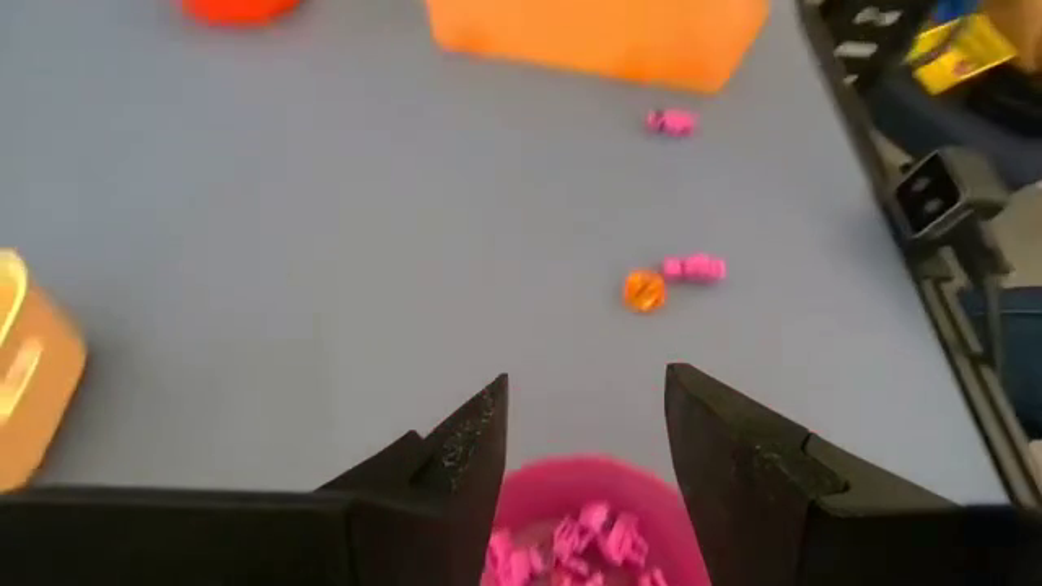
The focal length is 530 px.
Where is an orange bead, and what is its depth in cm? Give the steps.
Position in the image: (642, 292)
Opposite edges: (624, 291), (665, 291)
Size in the image = 665 - 624 = 41 px
True size ≈ 2.3 cm
Distance from the camera = focal length * true size / size in the image = 530 * 2.3 / 41 = 29.7 cm
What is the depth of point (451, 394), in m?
0.27
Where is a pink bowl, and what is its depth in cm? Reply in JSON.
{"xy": [590, 487], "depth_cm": 21.6}
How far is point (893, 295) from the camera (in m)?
0.32
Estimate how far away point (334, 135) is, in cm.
35.9
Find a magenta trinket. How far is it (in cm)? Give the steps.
Position in the image: (694, 267)
Opposite edges: (661, 269), (726, 269)
Size in the image = 726 - 661 = 65 px
True size ≈ 3.7 cm
Distance from the camera = focal length * true size / size in the image = 530 * 3.7 / 65 = 30.2 cm
